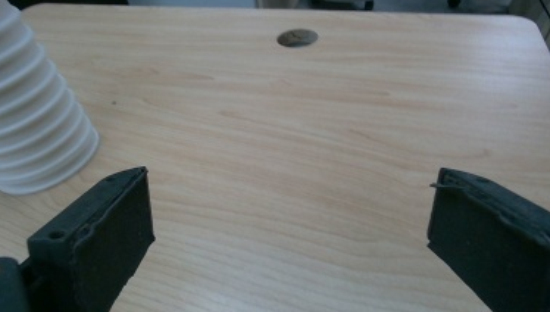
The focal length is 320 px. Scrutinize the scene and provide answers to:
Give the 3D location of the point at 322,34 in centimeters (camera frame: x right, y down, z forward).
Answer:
(5.7, -14.5, 38.7)

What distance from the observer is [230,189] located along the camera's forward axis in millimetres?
228

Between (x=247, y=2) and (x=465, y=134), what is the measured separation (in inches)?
59.40

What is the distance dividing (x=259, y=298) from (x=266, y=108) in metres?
0.170

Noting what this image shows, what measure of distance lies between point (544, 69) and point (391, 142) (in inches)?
6.84

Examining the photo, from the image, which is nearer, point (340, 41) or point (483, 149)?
point (483, 149)

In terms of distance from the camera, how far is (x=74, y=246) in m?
0.059

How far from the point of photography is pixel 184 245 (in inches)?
7.79

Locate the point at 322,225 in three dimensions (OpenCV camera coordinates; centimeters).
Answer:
(3.0, 4.4, 20.0)

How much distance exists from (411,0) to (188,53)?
1851 mm

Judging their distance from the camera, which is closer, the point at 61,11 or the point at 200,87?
the point at 200,87

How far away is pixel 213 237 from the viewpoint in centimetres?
20.0

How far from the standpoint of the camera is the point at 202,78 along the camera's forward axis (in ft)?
1.114

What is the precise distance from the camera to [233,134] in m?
0.270

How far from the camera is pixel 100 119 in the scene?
0.304 m

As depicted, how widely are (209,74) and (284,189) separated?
0.598 ft

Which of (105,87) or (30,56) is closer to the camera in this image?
(30,56)

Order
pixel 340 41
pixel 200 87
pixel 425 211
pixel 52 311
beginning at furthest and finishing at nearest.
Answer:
pixel 340 41 > pixel 200 87 > pixel 425 211 > pixel 52 311

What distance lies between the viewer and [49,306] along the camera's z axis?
0.060 metres

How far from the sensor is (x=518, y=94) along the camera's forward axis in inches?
10.80

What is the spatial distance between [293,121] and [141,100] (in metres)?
0.161

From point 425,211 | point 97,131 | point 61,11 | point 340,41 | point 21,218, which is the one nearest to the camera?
point 425,211

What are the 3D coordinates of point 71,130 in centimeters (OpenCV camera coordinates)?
(-15.9, -2.0, 24.2)
